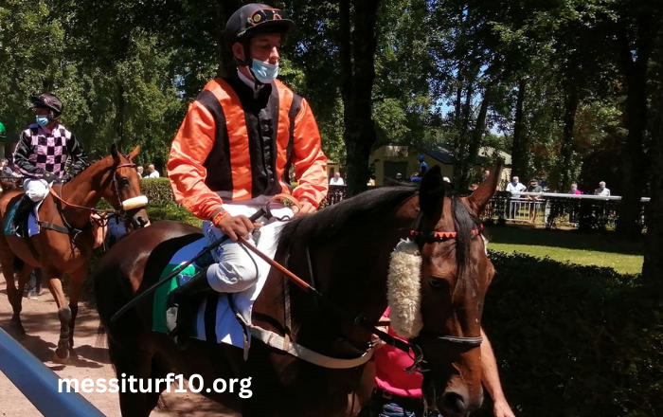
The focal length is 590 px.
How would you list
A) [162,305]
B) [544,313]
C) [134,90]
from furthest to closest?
[134,90] > [544,313] > [162,305]

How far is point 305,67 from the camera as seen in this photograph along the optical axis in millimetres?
11695

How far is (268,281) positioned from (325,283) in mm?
279

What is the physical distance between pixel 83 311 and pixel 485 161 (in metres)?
27.7

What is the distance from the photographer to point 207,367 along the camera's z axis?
2.89 m

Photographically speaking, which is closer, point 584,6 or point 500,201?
point 584,6

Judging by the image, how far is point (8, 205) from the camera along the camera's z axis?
802 cm

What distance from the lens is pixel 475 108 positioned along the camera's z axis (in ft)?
118

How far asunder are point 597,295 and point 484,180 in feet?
5.98

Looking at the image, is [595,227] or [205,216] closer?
[205,216]

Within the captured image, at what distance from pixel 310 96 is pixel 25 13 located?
445 inches

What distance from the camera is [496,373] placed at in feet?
9.68

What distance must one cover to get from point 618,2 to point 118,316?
12.7 metres

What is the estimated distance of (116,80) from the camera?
3066cm

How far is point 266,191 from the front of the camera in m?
3.00

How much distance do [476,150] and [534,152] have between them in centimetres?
414

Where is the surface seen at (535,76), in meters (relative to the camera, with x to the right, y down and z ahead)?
(7.82, -5.06, 22.64)

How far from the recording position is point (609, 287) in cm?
390

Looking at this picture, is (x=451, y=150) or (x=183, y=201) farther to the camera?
(x=451, y=150)

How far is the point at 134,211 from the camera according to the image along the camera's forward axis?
6703mm

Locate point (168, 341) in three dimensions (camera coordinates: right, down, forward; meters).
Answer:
(-0.87, 0.71, 3.16)

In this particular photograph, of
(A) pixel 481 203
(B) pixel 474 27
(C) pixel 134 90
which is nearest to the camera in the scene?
(A) pixel 481 203

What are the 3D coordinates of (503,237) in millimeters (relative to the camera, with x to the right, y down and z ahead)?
(4807, 808, 16516)
